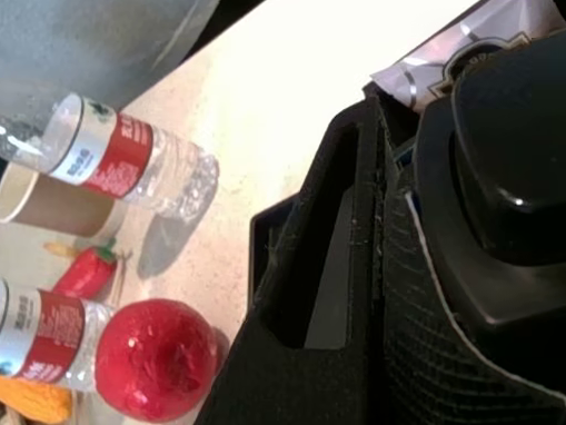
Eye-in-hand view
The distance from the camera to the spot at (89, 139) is five hundred thirty-five millimetres.
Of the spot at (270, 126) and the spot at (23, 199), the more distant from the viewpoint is the spot at (23, 199).
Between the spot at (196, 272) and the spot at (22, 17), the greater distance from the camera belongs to the spot at (22, 17).
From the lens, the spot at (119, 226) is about six hundred ninety-six millimetres away.
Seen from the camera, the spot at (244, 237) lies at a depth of five hundred forty-one millimetres.
